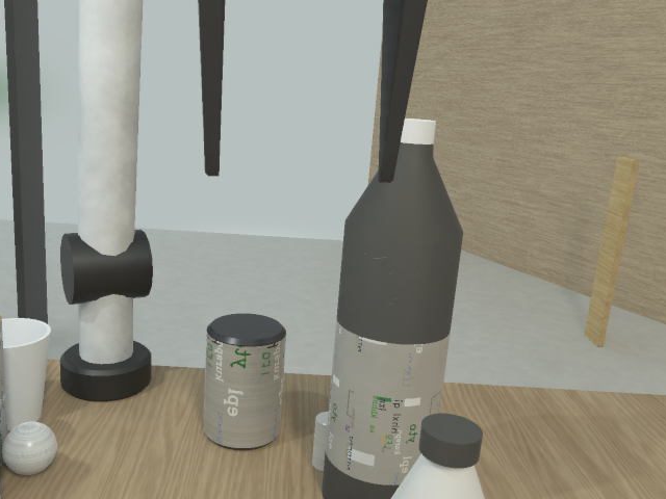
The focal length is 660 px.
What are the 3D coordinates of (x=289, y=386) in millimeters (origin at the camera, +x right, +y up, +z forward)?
(-49, -154, 736)

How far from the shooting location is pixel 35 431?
524 mm

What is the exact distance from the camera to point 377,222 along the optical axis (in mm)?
463

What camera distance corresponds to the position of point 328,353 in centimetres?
291.8

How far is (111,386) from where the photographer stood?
657mm

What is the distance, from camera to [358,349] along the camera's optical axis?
1.591ft

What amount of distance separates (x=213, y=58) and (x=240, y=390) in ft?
1.195

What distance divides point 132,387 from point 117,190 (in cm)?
20.7

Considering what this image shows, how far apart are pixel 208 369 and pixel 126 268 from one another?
141 mm

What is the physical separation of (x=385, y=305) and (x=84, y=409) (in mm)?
357

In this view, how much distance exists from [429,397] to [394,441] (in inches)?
1.63

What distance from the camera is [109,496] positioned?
0.517 metres

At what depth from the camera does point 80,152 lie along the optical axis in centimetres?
61.2

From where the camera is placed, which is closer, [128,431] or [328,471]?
[328,471]

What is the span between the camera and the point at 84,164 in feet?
2.003

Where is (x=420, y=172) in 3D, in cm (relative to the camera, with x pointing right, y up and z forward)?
(6.2, 5.5, 46.8)

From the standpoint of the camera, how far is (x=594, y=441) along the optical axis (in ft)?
2.232

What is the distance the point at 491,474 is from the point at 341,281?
0.816 feet

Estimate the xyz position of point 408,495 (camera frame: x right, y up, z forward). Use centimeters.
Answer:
(3.8, -12.4, 33.3)
